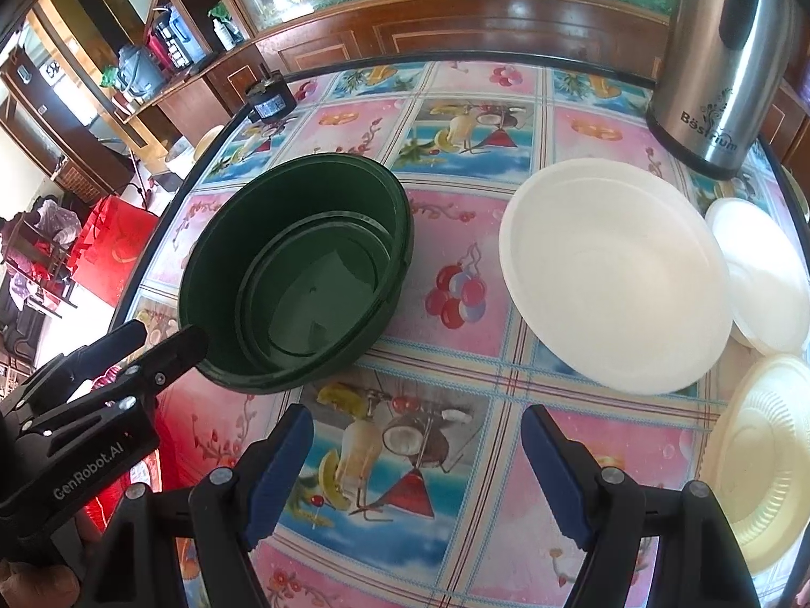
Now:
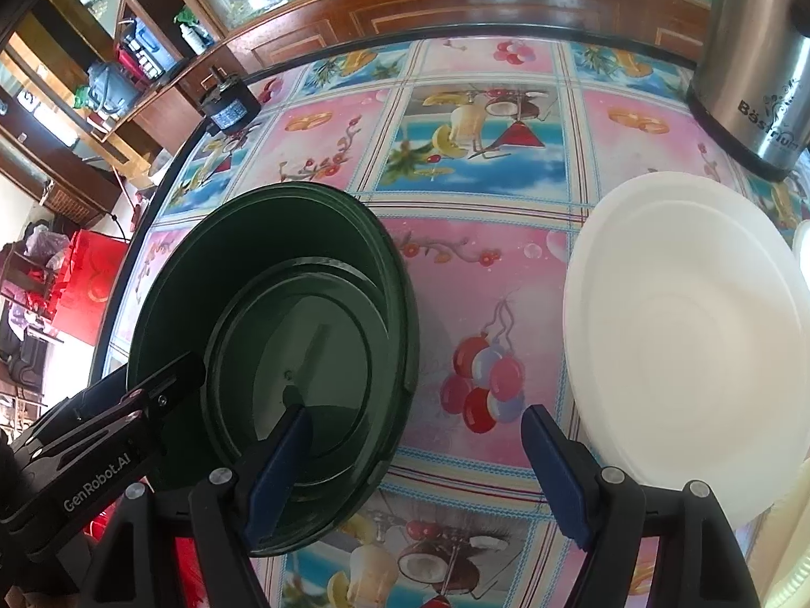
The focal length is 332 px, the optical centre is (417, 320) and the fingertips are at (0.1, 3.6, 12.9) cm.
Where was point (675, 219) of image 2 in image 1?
[599, 190]
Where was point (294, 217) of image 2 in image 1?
[331, 179]
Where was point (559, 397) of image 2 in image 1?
[511, 308]
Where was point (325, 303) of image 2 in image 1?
[346, 242]
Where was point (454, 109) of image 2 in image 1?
[453, 118]
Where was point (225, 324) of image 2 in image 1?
[260, 262]
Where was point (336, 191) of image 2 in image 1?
[368, 159]
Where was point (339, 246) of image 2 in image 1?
[362, 201]
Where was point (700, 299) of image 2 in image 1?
[626, 253]
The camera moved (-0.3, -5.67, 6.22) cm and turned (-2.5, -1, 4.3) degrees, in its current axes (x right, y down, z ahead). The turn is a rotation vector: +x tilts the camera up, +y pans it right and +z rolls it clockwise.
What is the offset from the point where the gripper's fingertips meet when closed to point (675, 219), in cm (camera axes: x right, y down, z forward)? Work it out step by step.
Match in image 1: (599, 190)
Lens distortion: too large to triangulate
Estimated depth ≈ 11.0 cm
Right of the camera ≈ 11.6 cm
Down from the camera ≈ -4.5 cm
Offset = (right, down, depth) − fingertips = (11.6, -4.5, 11.0) − (0.1, 3.6, 12.9) = (11.5, -8.1, -1.9) cm
Would closing now pinch that exact spot? no
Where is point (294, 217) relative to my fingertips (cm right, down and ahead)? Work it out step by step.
Match in image 1: (331, 179)
Lens distortion: too large to triangulate
Estimated depth ≈ 15.3 cm
Right of the camera ≈ -6.2 cm
Down from the camera ≈ -5.1 cm
Offset = (right, down, depth) − fingertips = (-6.2, -5.1, 15.3) − (0.1, 3.6, 12.9) = (-6.3, -8.7, 2.4) cm
Would closing now pinch that exact spot? no
